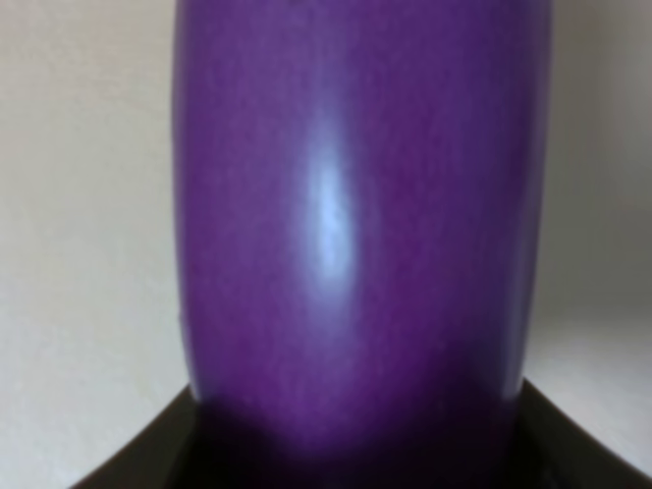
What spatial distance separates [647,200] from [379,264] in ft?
0.54

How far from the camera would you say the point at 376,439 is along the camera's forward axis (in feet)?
0.25

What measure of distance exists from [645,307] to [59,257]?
0.20 metres

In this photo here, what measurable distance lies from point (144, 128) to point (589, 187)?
0.15 metres

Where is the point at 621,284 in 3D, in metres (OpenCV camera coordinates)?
(0.101, 0.015, 0.213)

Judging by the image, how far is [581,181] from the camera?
203mm

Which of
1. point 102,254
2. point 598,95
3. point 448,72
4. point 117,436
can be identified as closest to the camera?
point 448,72

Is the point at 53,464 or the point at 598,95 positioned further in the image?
the point at 53,464

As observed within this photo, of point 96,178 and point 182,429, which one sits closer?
point 182,429

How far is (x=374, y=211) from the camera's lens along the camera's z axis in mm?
72

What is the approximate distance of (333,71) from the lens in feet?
0.23

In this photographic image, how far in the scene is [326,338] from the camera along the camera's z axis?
74 mm

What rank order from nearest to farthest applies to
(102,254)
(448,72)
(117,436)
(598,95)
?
1. (448,72)
2. (598,95)
3. (102,254)
4. (117,436)

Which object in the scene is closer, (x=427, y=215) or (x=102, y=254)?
(x=427, y=215)

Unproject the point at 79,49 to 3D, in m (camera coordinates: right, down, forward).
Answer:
(-0.076, -0.060, 0.194)

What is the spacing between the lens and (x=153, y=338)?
226 millimetres

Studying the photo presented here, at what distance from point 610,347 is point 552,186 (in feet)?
0.21

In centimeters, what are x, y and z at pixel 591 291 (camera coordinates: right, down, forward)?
(9.1, 1.7, 21.4)

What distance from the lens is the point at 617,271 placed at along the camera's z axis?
0.21 meters

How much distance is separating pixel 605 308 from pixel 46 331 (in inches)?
7.83

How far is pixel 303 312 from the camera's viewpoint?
0.244 feet

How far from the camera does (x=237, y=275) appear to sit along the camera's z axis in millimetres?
77
